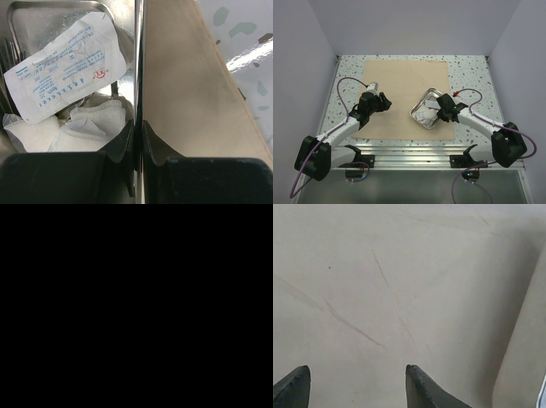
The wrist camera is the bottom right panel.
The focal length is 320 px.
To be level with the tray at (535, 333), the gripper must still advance 3 inches.
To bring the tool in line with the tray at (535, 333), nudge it right.
